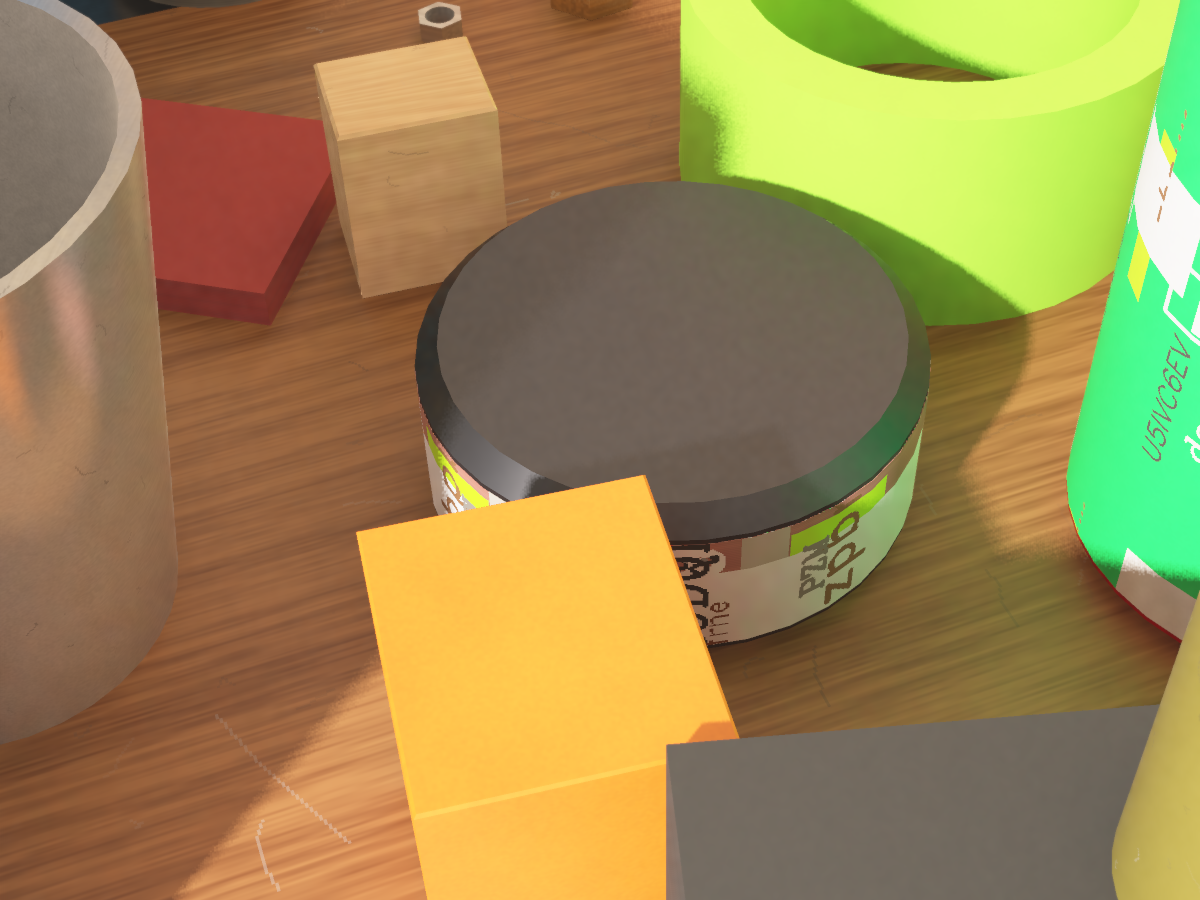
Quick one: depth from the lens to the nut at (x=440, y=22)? 0.416 metres
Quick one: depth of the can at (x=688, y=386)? 0.282 metres
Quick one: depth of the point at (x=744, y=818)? 0.194 metres
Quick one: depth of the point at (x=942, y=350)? 0.337 metres
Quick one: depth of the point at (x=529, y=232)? 0.309 metres
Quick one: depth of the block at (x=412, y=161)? 0.330 metres
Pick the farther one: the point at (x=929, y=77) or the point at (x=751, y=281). the point at (x=929, y=77)
